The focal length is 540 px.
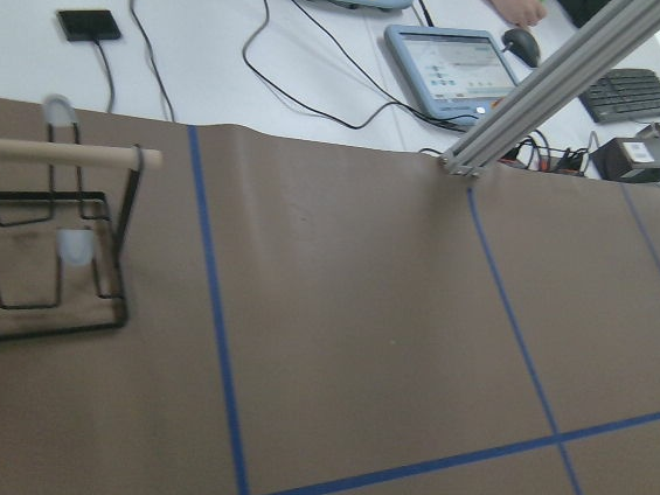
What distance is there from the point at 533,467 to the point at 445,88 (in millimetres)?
636

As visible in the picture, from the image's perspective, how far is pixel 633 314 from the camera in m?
0.72

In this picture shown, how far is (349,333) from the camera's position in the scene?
21.91 inches

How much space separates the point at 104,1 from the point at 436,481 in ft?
2.56

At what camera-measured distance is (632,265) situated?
76.3 centimetres

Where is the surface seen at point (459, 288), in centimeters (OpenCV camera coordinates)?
(15.1, 4.8, 63.5)

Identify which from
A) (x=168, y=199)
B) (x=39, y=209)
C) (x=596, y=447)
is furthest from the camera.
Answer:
(x=596, y=447)

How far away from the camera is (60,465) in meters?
0.41

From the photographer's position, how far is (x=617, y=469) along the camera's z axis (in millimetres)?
591

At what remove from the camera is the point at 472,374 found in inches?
23.06

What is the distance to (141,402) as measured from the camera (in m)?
0.46

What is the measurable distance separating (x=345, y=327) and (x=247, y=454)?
159 mm

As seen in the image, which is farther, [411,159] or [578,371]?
[411,159]

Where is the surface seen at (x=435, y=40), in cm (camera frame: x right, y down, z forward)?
(19.4, -38.3, 100.4)

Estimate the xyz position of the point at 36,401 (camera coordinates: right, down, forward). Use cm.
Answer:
(-23.4, 12.3, 42.7)

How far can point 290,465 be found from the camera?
0.47m

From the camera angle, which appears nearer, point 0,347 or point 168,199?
point 0,347

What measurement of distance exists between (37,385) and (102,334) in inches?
2.48

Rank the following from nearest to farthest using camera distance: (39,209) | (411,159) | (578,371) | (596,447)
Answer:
(39,209), (596,447), (578,371), (411,159)

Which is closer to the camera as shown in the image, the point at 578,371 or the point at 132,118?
the point at 132,118

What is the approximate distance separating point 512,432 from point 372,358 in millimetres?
168

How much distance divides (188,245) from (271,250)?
8.6cm

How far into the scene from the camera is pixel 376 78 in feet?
3.06
